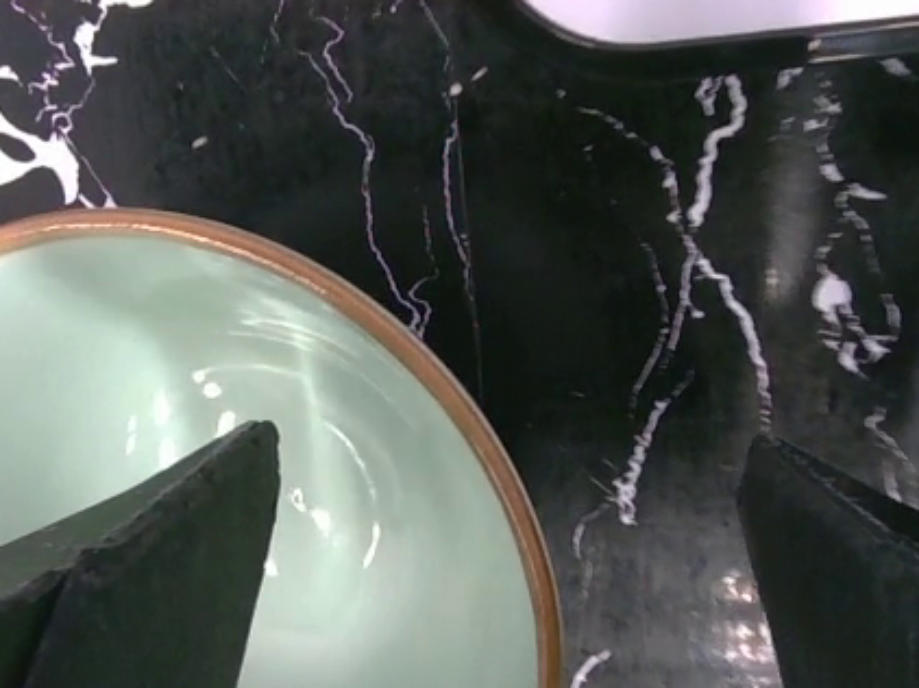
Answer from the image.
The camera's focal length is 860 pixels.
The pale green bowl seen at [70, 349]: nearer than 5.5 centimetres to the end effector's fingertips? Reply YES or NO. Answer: NO
